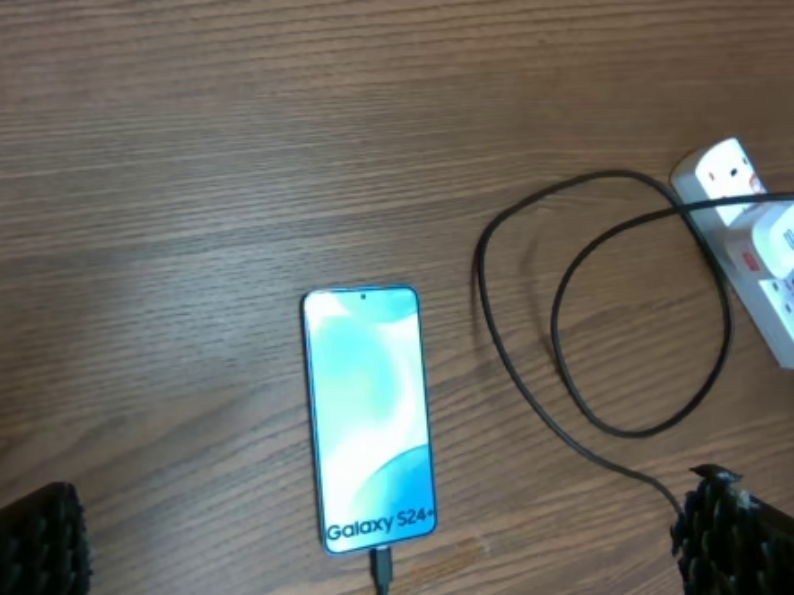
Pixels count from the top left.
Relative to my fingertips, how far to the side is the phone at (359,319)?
left: 0.5 centimeters

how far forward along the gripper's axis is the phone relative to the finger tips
approximately 24.8 centimeters

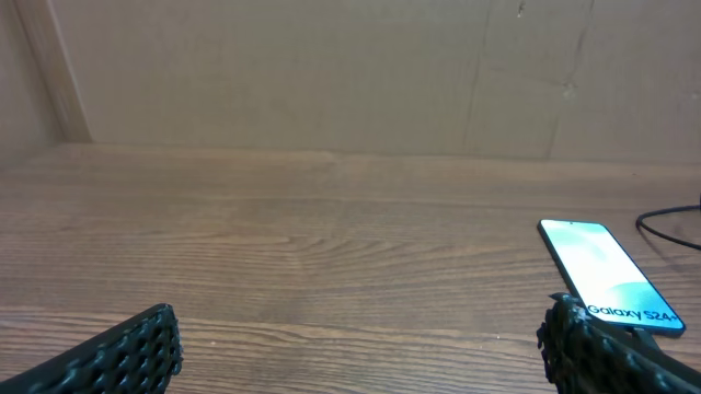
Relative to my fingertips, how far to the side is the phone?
right: 24.6 centimeters

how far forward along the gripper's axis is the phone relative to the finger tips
approximately 19.9 centimeters

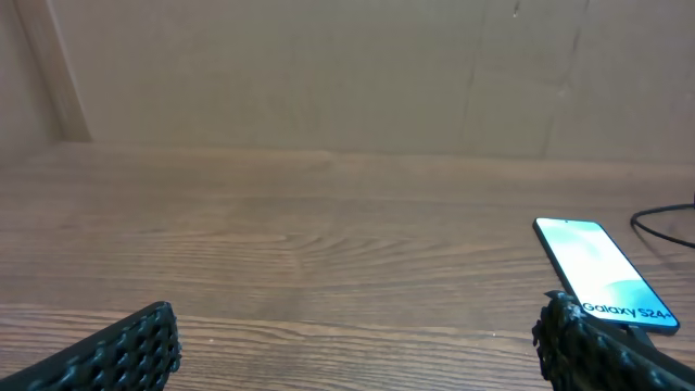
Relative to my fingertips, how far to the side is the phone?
right: 24.6 centimeters

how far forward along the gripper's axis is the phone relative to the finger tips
approximately 20.2 centimeters

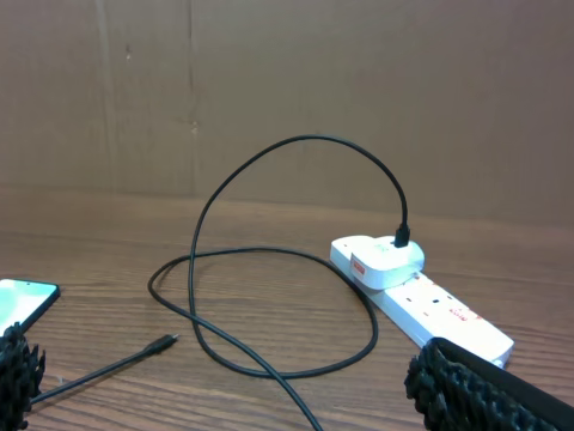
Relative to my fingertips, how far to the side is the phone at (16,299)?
left: 22.3 centimeters

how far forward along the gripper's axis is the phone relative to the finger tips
approximately 24.6 centimeters

